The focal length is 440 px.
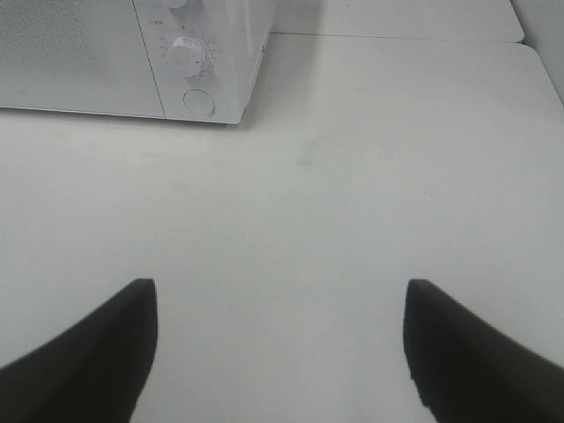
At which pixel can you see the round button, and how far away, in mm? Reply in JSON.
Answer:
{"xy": [200, 103], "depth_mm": 511}

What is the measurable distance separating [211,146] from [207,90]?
67mm

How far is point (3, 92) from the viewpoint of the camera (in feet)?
1.766

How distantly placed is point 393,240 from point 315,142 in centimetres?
16.0

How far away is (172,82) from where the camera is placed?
1.621 feet

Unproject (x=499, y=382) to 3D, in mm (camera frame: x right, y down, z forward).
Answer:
(37, 32, 76)

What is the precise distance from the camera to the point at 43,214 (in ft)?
1.511

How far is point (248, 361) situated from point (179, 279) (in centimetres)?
10.1

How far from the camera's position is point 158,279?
40.7cm

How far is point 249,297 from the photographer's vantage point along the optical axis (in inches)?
15.45

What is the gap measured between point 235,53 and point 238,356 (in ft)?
0.992

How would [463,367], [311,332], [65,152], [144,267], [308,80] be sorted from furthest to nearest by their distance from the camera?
[308,80]
[65,152]
[144,267]
[311,332]
[463,367]

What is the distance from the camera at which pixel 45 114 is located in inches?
22.46

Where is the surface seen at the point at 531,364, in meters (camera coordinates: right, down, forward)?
(0.045, 0.030, 0.079)

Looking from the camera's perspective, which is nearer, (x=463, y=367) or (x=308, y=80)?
(x=463, y=367)

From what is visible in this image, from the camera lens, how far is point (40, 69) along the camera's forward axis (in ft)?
1.656

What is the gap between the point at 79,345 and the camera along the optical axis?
0.268 feet
